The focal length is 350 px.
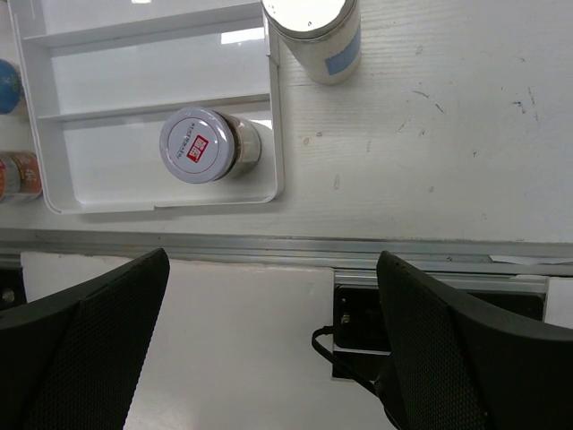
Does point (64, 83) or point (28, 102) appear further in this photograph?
point (64, 83)

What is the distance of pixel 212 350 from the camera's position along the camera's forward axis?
42.1 cm

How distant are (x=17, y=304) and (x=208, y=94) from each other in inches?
15.27

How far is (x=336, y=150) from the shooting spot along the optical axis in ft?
1.167

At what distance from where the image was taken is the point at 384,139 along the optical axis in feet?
1.130

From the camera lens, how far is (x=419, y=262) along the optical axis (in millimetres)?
367

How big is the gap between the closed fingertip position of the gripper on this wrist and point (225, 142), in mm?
155

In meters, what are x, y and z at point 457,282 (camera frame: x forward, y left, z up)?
(0.355, -0.174, -0.063)

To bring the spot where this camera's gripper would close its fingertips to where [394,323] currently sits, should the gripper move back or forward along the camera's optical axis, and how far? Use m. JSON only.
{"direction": "back", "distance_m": 0.024}

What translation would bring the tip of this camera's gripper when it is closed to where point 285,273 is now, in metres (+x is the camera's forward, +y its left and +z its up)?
(0.236, -0.005, -0.042)

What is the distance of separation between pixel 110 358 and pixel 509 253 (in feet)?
1.212

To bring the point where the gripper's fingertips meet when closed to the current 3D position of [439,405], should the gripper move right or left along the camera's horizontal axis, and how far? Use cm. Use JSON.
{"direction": "right", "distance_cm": 4.6}

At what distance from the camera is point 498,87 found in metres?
0.316

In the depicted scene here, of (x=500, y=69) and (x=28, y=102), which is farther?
(x=28, y=102)

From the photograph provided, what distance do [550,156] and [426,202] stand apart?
11.4 centimetres

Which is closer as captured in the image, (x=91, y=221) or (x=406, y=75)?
(x=406, y=75)

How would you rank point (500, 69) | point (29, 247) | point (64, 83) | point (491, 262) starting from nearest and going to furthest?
point (500, 69)
point (491, 262)
point (64, 83)
point (29, 247)

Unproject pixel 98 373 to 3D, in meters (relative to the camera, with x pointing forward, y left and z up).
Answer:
(0.096, 0.052, -0.042)

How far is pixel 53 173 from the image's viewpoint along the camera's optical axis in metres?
0.395

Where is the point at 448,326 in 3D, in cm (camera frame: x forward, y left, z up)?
(8.4, -3.9, -2.6)

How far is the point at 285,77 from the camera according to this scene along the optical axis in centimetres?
35.3

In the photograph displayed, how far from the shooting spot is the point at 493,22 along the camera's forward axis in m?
0.308

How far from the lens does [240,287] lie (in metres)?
0.399

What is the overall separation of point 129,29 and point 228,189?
0.195 metres

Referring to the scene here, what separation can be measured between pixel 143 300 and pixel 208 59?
1.006 ft

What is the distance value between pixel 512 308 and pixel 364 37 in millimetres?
298

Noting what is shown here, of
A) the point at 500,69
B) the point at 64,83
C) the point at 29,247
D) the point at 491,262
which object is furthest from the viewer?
the point at 29,247
